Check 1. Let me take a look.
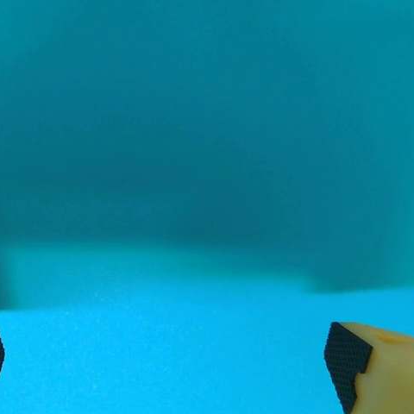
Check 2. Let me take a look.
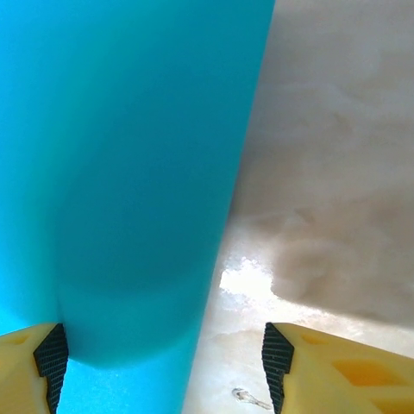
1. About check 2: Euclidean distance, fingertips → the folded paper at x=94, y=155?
5.3 centimeters
